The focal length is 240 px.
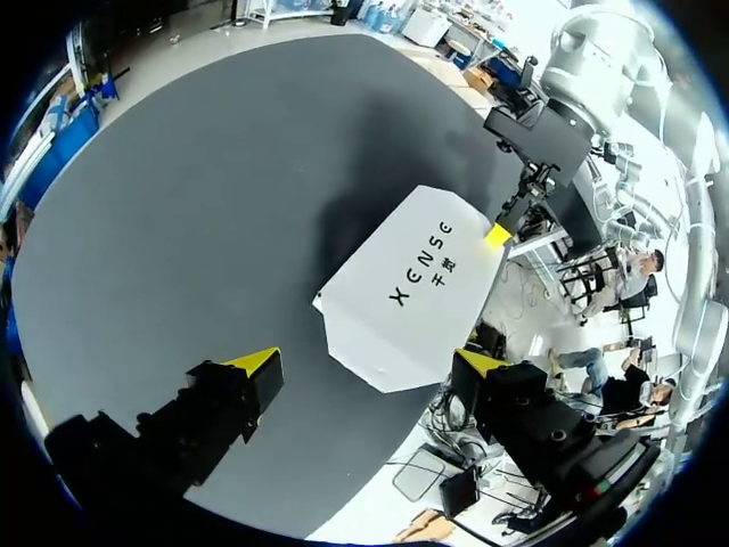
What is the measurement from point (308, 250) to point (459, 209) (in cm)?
19.3

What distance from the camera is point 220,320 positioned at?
209 millimetres

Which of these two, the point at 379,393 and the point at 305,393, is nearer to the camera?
the point at 305,393

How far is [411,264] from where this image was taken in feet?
0.764

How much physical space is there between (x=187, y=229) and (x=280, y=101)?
0.252m

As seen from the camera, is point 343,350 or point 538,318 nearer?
point 343,350

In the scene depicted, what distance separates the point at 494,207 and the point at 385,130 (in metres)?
0.252

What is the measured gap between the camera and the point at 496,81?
97.89 inches

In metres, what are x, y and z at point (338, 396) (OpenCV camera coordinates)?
(-0.030, 0.138, 0.231)

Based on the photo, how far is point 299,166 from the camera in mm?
286

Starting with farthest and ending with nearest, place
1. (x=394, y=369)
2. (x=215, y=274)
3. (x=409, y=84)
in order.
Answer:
(x=409, y=84) > (x=215, y=274) > (x=394, y=369)

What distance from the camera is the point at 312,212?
10.87 inches

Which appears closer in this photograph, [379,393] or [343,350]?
[343,350]

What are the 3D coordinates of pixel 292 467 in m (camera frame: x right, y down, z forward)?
(-0.082, 0.221, 0.187)

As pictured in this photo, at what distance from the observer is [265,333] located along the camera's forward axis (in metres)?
0.224

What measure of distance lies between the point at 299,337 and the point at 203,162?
0.255 m

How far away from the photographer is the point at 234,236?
0.236m

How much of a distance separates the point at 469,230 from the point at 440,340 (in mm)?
140

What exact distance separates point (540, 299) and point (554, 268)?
0.345 meters

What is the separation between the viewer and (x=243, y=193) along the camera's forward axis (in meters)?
0.251

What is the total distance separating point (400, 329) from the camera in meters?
0.202

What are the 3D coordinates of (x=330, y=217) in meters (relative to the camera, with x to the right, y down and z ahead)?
(-0.043, -0.061, 0.283)

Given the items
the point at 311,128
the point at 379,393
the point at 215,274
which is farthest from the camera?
the point at 311,128
